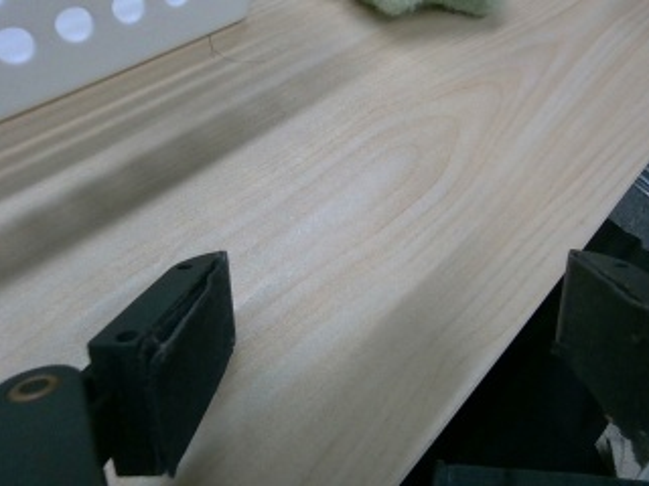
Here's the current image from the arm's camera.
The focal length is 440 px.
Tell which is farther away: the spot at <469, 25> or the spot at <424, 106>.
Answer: The spot at <469, 25> is farther.
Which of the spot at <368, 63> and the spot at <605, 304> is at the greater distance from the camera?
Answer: The spot at <368, 63> is deeper.
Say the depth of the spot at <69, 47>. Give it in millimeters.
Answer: 122 mm from the camera.
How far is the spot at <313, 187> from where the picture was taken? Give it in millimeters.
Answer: Roughly 134 mm from the viewpoint.
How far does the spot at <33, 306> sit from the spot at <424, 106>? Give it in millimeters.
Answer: About 132 mm apart.
